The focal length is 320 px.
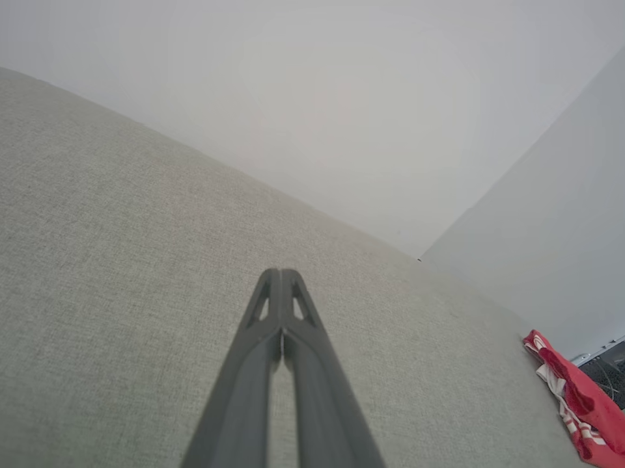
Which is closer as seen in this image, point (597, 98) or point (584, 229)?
point (597, 98)

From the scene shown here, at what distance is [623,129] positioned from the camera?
75.2 cm

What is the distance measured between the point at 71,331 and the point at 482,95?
2.567 ft

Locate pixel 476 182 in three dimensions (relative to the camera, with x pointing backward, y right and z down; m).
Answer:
(-0.796, 0.393, -0.124)

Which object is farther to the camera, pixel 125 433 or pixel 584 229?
pixel 584 229

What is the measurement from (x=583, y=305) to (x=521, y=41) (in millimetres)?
915

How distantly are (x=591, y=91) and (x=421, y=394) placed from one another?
0.778 meters

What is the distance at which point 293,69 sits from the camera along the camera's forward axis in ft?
2.010

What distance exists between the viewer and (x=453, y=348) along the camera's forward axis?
38.5 cm

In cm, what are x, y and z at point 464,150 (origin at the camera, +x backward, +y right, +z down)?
(-74.5, 34.2, -19.0)

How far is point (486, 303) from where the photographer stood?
59.6cm

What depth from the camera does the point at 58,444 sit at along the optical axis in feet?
0.452

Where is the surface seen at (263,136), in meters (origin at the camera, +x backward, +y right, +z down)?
(-0.685, -0.107, -0.214)

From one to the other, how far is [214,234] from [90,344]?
5.68 inches

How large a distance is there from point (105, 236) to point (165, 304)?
73 mm

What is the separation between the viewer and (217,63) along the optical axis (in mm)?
592

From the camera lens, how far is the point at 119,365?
17.3cm

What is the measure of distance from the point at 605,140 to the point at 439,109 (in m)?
0.425

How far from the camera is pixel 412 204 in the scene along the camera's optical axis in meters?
0.817

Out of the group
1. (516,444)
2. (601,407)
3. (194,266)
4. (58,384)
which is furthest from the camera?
(601,407)

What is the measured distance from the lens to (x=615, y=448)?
1.341 ft

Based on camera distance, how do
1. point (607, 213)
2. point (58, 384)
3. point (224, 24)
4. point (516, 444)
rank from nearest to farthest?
point (58, 384)
point (516, 444)
point (224, 24)
point (607, 213)

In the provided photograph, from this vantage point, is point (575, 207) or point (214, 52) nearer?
point (214, 52)
